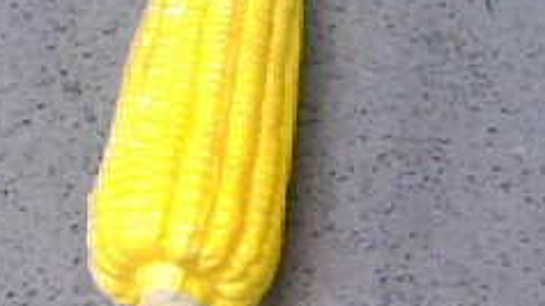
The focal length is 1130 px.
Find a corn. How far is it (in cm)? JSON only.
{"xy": [194, 169], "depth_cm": 28.2}
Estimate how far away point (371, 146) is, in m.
0.348
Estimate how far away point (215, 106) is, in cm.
29.5
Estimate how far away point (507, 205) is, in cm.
33.6
